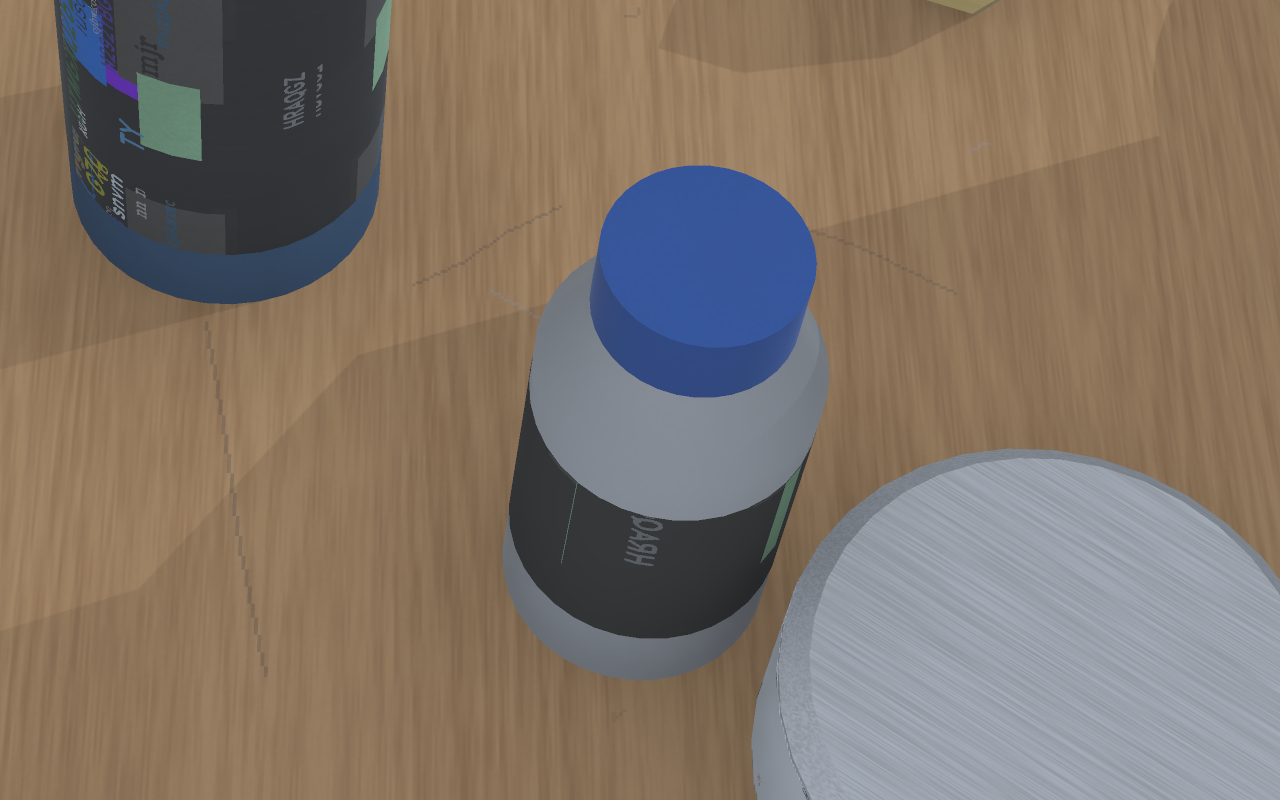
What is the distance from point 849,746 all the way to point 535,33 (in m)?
0.17

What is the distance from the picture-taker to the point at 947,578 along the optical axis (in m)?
0.43

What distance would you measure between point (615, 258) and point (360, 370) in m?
0.10

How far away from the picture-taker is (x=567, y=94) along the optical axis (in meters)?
0.51

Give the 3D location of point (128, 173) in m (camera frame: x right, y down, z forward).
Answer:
(-0.082, -0.036, 0.457)

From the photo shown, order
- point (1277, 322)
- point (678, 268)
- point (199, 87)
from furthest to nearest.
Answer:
point (1277, 322), point (199, 87), point (678, 268)

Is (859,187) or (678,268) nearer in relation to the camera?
(678,268)

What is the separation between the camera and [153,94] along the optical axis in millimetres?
436

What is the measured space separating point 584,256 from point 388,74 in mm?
51

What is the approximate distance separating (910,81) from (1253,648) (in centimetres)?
14.1

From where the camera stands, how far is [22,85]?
1.646 feet

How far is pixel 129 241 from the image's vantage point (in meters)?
0.47

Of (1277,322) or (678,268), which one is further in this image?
(1277,322)

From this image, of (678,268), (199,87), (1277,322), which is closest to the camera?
(678,268)

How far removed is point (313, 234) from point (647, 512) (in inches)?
3.78

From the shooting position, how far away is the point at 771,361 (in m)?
0.39

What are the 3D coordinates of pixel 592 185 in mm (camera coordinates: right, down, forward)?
(-8, -38, 505)

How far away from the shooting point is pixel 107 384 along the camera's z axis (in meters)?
0.47

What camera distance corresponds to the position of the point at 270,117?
1.447 ft

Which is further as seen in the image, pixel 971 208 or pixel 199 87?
pixel 971 208

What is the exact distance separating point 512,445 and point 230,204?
0.06m

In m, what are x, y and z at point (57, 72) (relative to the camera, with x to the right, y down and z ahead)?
(-0.102, -0.058, 0.504)

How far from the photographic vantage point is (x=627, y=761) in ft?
1.47
